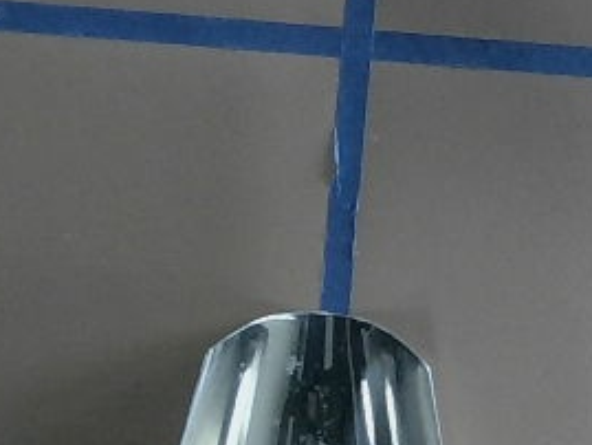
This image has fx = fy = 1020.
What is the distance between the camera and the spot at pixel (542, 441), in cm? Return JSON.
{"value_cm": 32.8}

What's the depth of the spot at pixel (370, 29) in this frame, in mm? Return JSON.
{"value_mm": 338}

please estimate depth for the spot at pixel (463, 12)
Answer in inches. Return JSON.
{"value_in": 13.2}

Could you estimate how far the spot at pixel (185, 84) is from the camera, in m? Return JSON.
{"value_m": 0.342}

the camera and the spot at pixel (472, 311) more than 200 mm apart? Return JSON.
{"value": true}

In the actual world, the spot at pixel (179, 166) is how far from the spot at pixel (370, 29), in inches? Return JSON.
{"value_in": 3.0}

